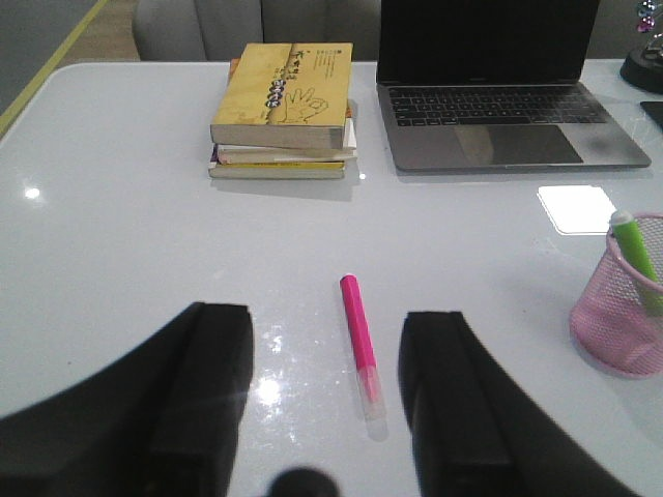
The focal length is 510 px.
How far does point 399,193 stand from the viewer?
22.40 inches

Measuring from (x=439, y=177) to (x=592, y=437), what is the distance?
0.312 meters

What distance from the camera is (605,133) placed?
65.1 centimetres

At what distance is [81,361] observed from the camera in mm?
402

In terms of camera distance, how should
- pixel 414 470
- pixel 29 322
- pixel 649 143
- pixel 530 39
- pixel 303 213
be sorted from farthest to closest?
pixel 530 39
pixel 649 143
pixel 303 213
pixel 29 322
pixel 414 470

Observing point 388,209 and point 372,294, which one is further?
point 388,209

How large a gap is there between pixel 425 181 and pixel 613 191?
8.31 inches

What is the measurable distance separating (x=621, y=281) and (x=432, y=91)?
43.2 centimetres

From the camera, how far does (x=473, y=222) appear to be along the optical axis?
53.4 centimetres

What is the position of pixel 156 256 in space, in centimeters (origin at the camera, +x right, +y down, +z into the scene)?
(-16.8, 3.0, 48.9)

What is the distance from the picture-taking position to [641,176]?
1.969 feet

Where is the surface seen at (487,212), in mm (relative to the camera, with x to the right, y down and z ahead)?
(166, -14, 546)

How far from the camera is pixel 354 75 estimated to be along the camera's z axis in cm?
78.1

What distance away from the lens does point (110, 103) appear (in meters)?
0.703

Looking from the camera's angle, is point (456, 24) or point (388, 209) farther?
point (456, 24)

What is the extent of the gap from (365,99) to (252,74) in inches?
6.74

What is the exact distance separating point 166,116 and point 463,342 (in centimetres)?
65.4

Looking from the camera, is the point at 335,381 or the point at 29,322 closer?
the point at 335,381

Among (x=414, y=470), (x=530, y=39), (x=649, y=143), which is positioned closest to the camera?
(x=414, y=470)

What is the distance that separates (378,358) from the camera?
40.9 centimetres

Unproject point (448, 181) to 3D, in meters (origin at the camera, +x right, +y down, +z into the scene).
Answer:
(0.133, -0.050, 0.586)

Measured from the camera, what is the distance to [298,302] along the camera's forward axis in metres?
0.451

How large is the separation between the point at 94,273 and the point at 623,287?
43.9 centimetres
